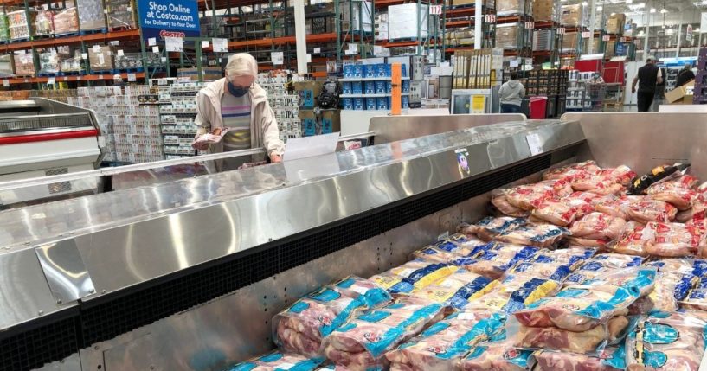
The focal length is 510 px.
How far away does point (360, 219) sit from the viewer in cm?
182

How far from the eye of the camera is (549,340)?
4.26 feet

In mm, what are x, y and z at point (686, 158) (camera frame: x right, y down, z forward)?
(2171, -175, 3316)

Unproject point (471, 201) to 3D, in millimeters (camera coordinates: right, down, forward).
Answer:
(596, 79, 2578)

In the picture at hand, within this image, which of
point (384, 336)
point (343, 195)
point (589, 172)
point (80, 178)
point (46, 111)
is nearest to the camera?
point (384, 336)

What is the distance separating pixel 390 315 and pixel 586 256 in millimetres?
1048

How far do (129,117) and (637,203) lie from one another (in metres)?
9.18

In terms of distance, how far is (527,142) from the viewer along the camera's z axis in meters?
2.95

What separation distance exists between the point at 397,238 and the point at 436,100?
9.43 metres

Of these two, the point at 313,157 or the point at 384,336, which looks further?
the point at 313,157

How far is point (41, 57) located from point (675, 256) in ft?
42.5

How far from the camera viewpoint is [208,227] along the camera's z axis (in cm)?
128

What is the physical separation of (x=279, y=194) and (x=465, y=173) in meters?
1.13

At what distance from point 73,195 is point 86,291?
292 centimetres

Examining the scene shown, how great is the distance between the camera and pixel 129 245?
112 centimetres

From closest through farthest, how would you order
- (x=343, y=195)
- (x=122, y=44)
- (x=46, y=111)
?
(x=343, y=195) < (x=46, y=111) < (x=122, y=44)

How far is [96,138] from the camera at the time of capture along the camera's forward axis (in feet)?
17.4

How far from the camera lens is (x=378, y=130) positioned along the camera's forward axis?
4.00 metres

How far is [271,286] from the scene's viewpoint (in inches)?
60.4

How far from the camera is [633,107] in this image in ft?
66.0

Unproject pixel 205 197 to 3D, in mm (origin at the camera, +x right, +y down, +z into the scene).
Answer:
(-409, 34, 1407)

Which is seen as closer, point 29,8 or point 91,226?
point 91,226

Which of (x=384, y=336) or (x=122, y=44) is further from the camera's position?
(x=122, y=44)
